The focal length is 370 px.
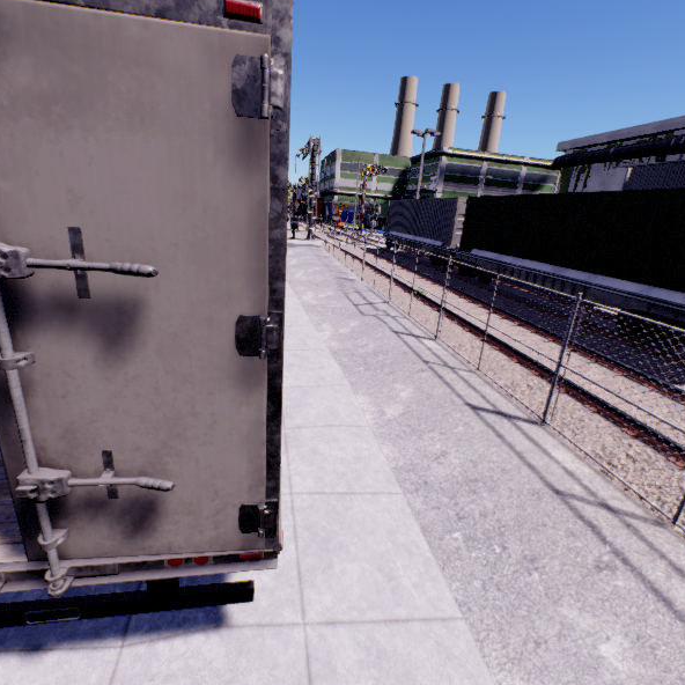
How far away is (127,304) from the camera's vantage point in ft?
5.50

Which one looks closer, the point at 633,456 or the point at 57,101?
the point at 57,101

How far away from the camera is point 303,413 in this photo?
565 centimetres

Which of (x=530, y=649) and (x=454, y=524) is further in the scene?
(x=454, y=524)

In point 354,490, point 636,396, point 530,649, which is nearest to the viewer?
point 530,649

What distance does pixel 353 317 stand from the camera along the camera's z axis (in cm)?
1263

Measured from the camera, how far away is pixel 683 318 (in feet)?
28.6

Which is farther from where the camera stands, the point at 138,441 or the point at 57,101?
the point at 138,441

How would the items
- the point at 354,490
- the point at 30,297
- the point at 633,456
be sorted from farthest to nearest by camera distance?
1. the point at 633,456
2. the point at 354,490
3. the point at 30,297

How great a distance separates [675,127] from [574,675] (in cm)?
3426

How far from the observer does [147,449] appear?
1940 millimetres

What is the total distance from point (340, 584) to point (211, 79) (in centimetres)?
353

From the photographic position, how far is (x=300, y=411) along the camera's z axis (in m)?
5.70

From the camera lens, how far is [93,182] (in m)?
1.50

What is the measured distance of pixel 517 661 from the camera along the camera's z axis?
10.1 feet

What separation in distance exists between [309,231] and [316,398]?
102 feet

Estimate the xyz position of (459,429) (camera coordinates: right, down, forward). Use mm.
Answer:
(1896, 1402, 6002)

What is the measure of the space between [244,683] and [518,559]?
2.91 meters

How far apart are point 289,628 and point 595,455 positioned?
474 cm

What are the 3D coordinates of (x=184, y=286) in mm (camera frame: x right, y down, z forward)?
(-717, -257, 1680)

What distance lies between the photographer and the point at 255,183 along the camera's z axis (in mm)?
1568

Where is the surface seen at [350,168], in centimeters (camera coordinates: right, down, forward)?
(157, -3670, 7686)

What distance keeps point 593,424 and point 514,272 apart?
397 inches
